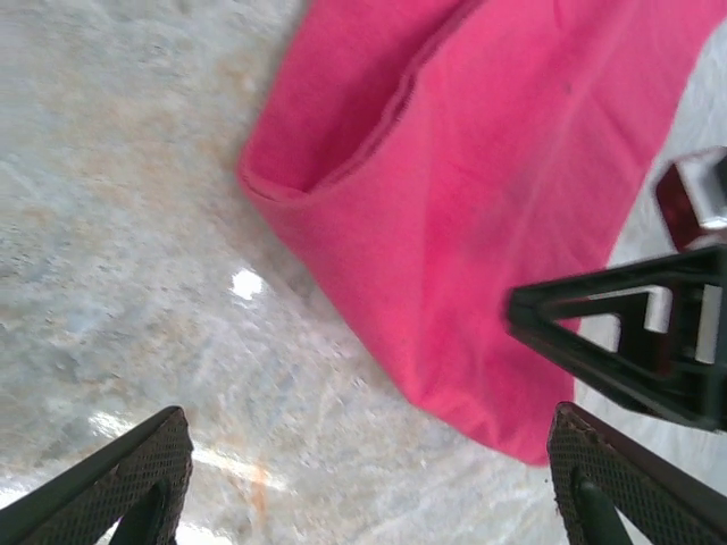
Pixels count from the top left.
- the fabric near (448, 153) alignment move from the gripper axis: right by 4.2 cm / up by 2.5 cm
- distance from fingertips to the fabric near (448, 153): 17.7 cm
